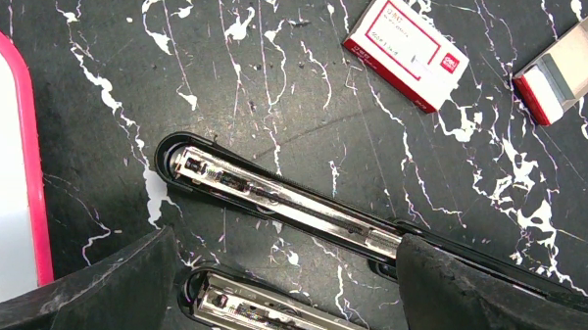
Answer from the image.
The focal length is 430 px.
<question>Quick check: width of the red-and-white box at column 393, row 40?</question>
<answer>4.1 centimeters.</answer>
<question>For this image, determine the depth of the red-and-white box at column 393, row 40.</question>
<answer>24.2 centimeters.</answer>
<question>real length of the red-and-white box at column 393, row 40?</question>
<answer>6.9 centimeters.</answer>
